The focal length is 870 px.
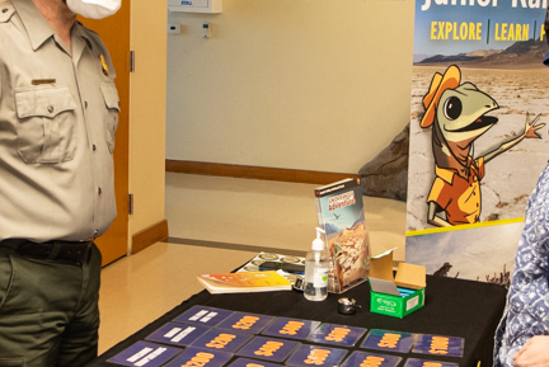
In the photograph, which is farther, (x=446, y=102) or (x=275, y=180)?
(x=275, y=180)

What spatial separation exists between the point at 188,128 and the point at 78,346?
6.44 m

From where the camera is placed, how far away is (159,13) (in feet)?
18.8

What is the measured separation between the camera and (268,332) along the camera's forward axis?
2167 millimetres

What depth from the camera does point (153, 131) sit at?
5.88 meters

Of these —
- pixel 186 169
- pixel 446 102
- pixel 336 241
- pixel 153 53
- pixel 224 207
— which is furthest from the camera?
pixel 186 169

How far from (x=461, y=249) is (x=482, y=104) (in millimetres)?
579

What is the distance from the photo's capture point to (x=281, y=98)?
27.1 ft

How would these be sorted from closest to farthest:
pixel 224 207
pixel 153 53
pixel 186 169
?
1. pixel 153 53
2. pixel 224 207
3. pixel 186 169

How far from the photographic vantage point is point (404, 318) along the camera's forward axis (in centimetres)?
232

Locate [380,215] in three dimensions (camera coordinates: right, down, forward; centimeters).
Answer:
(87, 26, 714)

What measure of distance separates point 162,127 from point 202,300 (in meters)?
3.72

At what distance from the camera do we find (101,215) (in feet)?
7.27

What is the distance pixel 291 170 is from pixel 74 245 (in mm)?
6210

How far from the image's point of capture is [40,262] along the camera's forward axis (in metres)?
2.11

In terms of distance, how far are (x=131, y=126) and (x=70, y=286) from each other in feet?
11.4

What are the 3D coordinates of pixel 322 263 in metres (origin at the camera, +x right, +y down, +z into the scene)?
(0.13, 0.22, 2.42)

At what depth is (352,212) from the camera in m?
2.54

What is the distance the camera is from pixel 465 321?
7.57ft

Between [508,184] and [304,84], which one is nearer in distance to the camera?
[508,184]

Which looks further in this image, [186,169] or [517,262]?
[186,169]

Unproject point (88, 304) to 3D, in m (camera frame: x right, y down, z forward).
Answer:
(-0.47, 0.31, 2.24)

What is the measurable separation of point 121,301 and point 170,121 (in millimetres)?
4126
